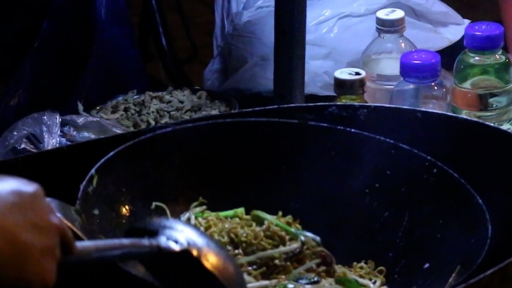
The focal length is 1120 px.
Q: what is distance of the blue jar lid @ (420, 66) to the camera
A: It's about 4.2 feet away.
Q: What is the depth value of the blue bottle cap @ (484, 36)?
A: Roughly 4.3 feet.
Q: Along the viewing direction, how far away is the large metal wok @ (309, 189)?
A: Its depth is about 3.8 feet.
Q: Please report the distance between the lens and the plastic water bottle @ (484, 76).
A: Looks like 4.5 feet.
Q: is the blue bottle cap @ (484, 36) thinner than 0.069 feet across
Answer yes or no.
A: no
